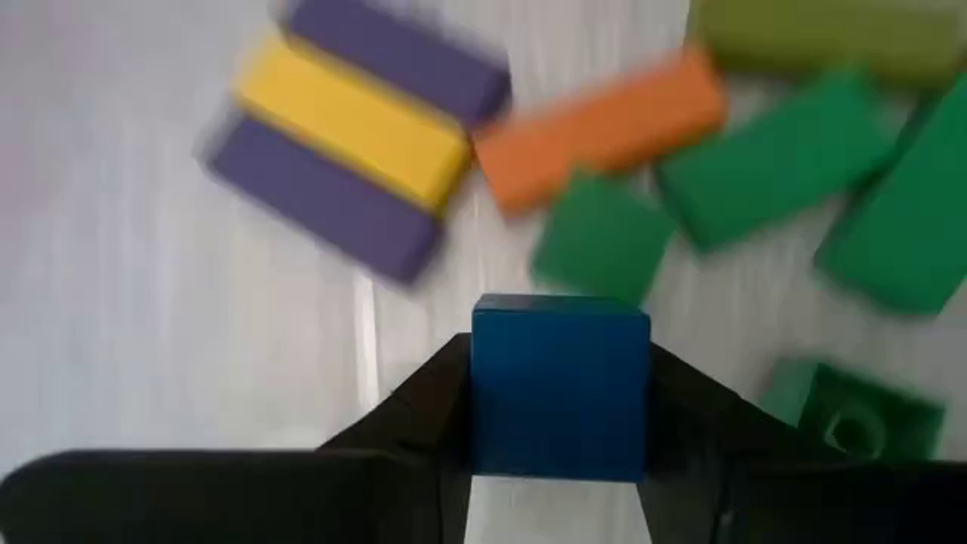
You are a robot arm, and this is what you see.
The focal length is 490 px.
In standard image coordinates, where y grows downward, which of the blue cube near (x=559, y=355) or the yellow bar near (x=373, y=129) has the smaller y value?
the yellow bar
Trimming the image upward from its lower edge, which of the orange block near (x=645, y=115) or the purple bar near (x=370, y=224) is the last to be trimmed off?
the orange block
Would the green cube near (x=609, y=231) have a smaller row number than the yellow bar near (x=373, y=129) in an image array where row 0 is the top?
no
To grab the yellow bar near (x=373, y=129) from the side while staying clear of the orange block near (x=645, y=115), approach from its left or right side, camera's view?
left
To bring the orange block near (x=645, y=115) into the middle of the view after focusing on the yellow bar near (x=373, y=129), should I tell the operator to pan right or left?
right
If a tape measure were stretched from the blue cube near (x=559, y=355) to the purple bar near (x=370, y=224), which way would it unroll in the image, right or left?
left
